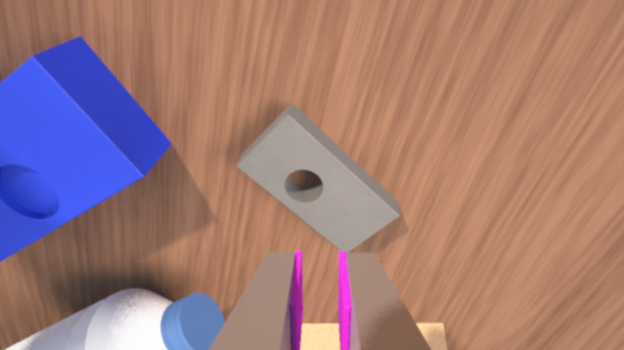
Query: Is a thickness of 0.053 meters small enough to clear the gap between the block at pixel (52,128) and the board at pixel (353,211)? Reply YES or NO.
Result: NO
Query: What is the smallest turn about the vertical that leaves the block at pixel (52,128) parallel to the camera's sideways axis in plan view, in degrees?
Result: 32
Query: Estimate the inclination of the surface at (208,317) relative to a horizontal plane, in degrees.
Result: 90
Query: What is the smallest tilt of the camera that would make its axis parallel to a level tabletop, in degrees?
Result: 59
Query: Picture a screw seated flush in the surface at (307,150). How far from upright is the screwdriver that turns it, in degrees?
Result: 0
